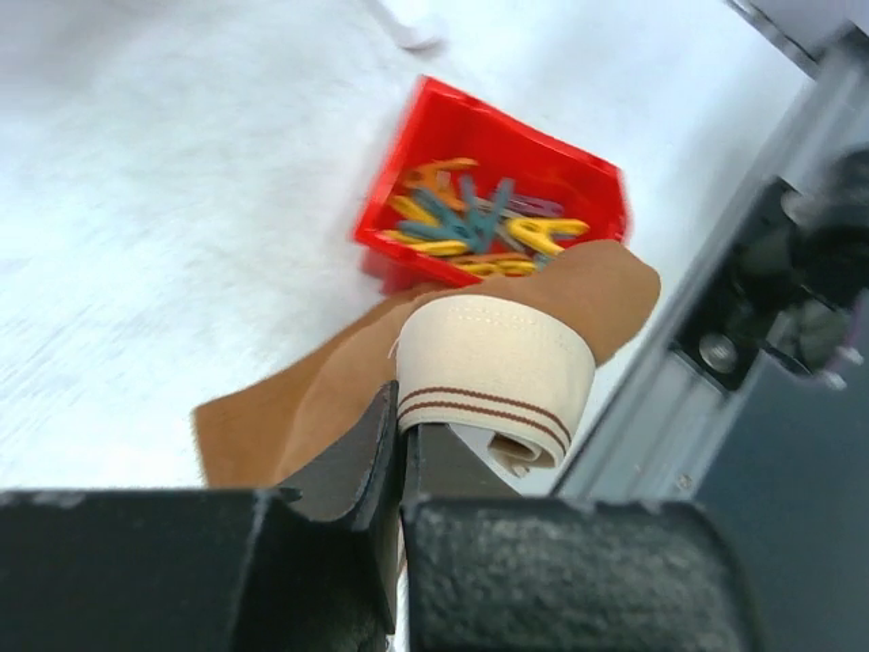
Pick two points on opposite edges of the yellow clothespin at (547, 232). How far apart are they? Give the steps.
Physical size ≈ 2.6 cm
Endpoints: (546, 254), (548, 219)
Apparent size = √((548 − 546)² + (254 − 219)²) = 35 px
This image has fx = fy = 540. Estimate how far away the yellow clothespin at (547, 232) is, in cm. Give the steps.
Depth = focal length × physical size ÷ apparent size = 540 × 2.6 ÷ 35 = 40.1 cm
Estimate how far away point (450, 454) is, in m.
0.092
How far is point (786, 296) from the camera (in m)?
0.405
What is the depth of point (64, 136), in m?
0.349
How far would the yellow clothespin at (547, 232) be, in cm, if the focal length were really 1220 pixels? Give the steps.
Depth = focal length × physical size ÷ apparent size = 1220 × 2.6 ÷ 35 = 90.6 cm
